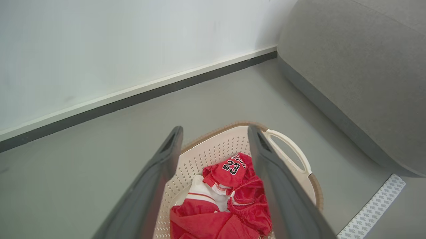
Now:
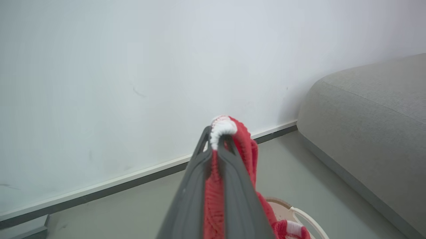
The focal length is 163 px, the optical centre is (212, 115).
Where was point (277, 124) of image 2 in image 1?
[255, 49]
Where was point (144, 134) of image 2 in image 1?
[79, 50]
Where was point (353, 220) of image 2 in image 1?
[321, 143]
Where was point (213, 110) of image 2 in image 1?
[176, 20]
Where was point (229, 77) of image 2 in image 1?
out of view
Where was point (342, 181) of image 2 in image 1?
[314, 108]
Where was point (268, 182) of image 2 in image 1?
[240, 110]
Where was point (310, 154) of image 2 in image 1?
[285, 82]
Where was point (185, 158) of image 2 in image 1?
[145, 86]
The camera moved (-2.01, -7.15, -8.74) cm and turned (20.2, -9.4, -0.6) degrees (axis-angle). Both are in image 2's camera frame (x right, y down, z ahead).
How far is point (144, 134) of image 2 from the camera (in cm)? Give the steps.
Same point in image 1: (79, 50)
Lens distortion: too large to triangulate
Depth ≈ 51.5 cm
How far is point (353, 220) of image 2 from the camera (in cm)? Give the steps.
Same point in image 1: (321, 143)
Lens distortion: too large to triangulate
Depth ≈ 45.6 cm
